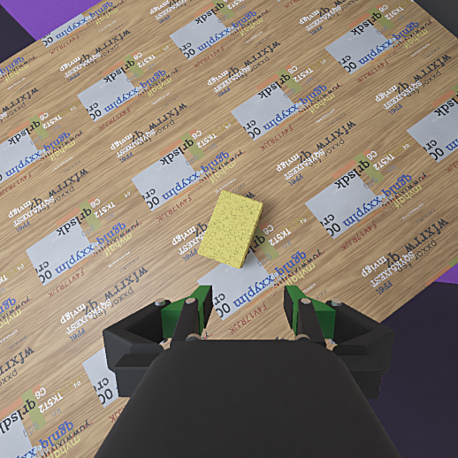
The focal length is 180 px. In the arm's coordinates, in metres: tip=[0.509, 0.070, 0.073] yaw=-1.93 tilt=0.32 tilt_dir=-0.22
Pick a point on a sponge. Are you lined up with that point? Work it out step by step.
Sponge: pixel (231, 229)
Where the gripper would land: (253, 277)
Error right in the image ~ -0.029 m
Error up in the image ~ 0.066 m
Image right, in the arm's axes = (cos(yaw), sin(yaw)) = (cos(-1.93), sin(-1.93)) = (-0.352, -0.936)
Image up, in the arm's axes = (-sin(yaw), cos(yaw)) = (0.936, -0.352)
Move = error right * image right + error up * image up = -0.029 * (-0.352, -0.936) + 0.066 * (0.936, -0.352) = (0.072, 0.004) m
Target = tip + move = (0.509, 0.070) + (0.072, 0.004) = (0.581, 0.074) m
Distance to move = sqrt(0.072**2 + 0.004**2) = 0.072 m
Lined up (within 0.02 m)? 0.072 >= 0.02, so no
